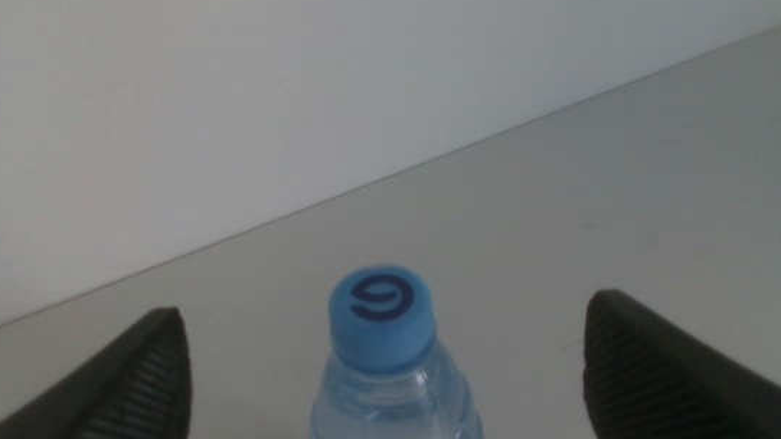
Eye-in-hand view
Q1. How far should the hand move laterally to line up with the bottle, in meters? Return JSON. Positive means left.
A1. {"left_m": -0.004}

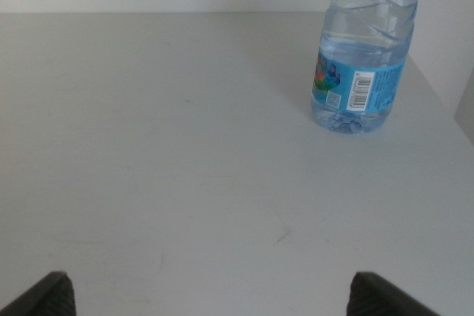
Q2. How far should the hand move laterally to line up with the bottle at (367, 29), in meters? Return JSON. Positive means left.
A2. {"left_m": -0.117}

